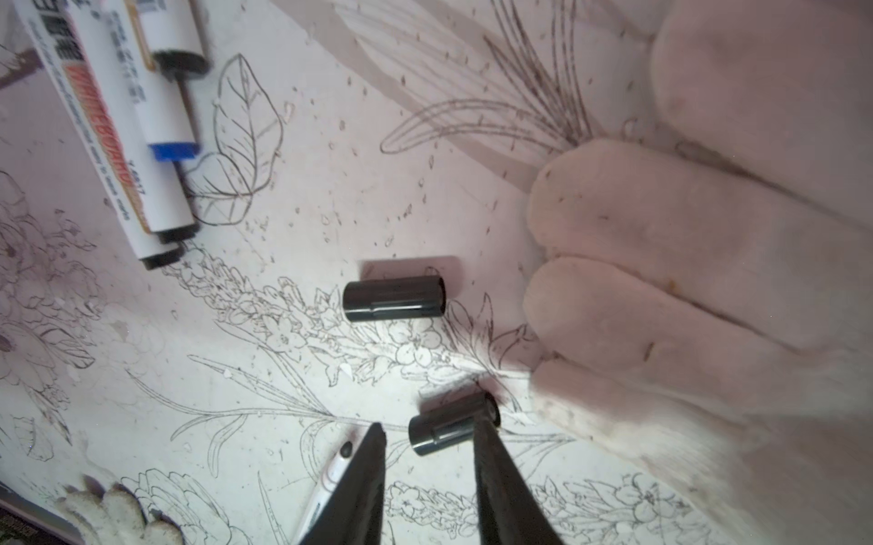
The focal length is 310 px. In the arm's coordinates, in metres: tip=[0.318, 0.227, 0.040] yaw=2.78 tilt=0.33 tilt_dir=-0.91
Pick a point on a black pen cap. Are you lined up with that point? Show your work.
Black pen cap: at (444, 427)
Spot straight below the gripper: (444, 381)
Offset right in the picture ≈ 0.002 m
Offset up in the picture ≈ -0.013 m
Picture right, in the arm's axes = (cos(yaw), sin(yaw)) = (cos(2.78), sin(2.78)) = (-0.935, 0.354)
Picture up, in the arm's axes = (-sin(yaw), cos(yaw)) = (-0.354, -0.935)
Move = offset right × picture right + offset up × picture up = 0.002 × (-0.935, 0.354) + (-0.013) × (-0.354, -0.935) = (0.003, 0.013) m
New position = tip + move = (0.318, 0.227) + (0.003, 0.013) = (0.321, 0.240) m
Distance to move = √(0.003² + 0.013²) = 0.013 m
Lined up (within 0.02 m)? 0.013 < 0.02, so yes
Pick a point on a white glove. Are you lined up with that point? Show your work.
White glove: at (684, 236)
Spot straight below the gripper: (444, 381)
Offset right in the picture ≈ 0.064 m
Offset up in the picture ≈ 0.059 m
Picture right, in the arm's axes = (cos(yaw), sin(yaw)) = (cos(2.78), sin(2.78)) = (-0.935, 0.354)
Picture up, in the arm's axes = (-sin(yaw), cos(yaw)) = (-0.354, -0.935)
Move = offset right × picture right + offset up × picture up = 0.064 × (-0.935, 0.354) + 0.059 × (-0.354, -0.935) = (-0.081, -0.033) m
New position = tip + move = (0.318, 0.227) + (-0.081, -0.033) = (0.237, 0.194) m
Distance to move = √((-0.081)² + (-0.033)²) = 0.087 m
Lined up (within 0.02 m)? 0.087 ≥ 0.02, so no
